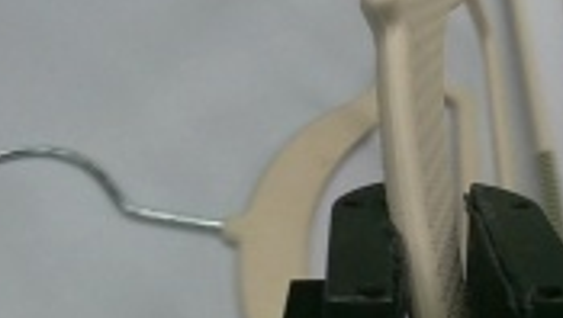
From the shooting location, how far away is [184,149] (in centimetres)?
22.3

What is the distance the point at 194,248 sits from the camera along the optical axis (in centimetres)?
19.8

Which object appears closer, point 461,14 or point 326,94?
point 326,94

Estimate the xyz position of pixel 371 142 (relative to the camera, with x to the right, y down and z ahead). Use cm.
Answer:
(3.0, -0.5, 23.1)

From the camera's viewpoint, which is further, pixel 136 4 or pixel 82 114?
pixel 136 4

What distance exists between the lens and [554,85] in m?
0.26

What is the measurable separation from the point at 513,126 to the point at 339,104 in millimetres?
63

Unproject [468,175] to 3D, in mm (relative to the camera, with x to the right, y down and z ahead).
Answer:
(61, 5, 223)

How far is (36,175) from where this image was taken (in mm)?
211

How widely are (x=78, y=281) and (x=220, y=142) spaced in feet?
0.20

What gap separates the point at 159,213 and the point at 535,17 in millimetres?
184

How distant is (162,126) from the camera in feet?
0.75

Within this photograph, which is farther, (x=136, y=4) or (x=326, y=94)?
(x=136, y=4)

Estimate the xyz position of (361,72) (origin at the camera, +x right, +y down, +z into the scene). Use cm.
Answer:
(3.0, -3.1, 25.5)

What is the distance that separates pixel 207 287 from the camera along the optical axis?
0.623 ft

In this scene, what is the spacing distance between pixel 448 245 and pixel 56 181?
0.477ft

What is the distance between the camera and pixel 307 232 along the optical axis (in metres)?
0.20

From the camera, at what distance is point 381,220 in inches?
3.68

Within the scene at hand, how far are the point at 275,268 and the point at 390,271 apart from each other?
0.11 m

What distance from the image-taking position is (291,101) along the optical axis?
24.2 cm
